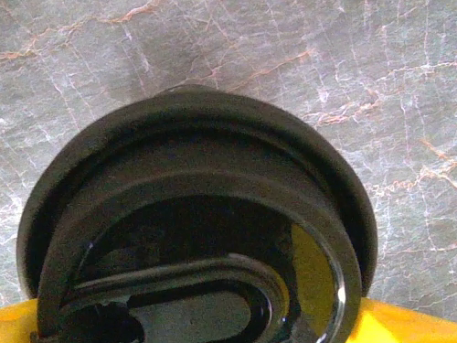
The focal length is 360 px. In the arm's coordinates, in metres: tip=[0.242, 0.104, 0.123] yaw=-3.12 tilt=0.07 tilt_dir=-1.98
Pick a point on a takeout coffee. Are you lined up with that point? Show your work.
Takeout coffee: at (197, 275)
Going straight down, the gripper lands at: (202, 314)
Offset right in the image ≈ -0.002 m
Offset up in the image ≈ 0.022 m
Image right, in the arm's axes = (cos(yaw), sin(yaw)) = (cos(-3.12), sin(-3.12)) = (-1.000, -0.022)
Image up, in the arm's axes = (-sin(yaw), cos(yaw)) = (0.022, -1.000)
Move = offset right × image right + offset up × image up = -0.002 × (-1.000, -0.022) + 0.022 × (0.022, -1.000) = (0.002, -0.022) m
Target = tip + move = (0.242, 0.104) + (0.002, -0.022) = (0.244, 0.082) m
Length of the move = √(0.002² + (-0.022)²) = 0.022 m
Lined up (within 0.02 m)? 0.022 ≥ 0.02, so no
